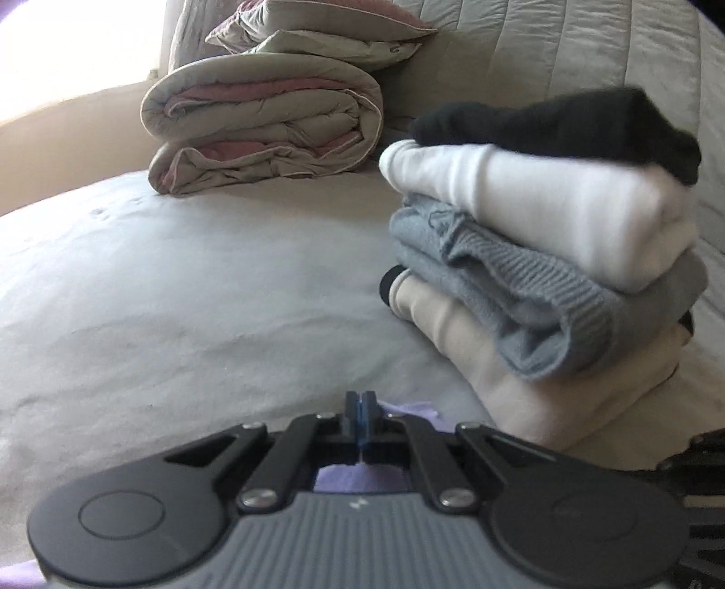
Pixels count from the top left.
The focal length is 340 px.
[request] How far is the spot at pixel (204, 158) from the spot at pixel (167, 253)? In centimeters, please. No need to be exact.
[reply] around 36 centimeters
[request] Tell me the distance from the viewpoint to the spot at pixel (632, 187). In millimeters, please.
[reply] around 79 millimeters
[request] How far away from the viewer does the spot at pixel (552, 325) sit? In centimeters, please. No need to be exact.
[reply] around 10 centimeters
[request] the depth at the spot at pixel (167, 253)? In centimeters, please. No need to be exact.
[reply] around 30 centimeters
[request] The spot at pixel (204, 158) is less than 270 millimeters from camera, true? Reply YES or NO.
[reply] NO
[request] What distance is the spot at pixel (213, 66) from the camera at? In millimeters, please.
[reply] around 468 millimeters
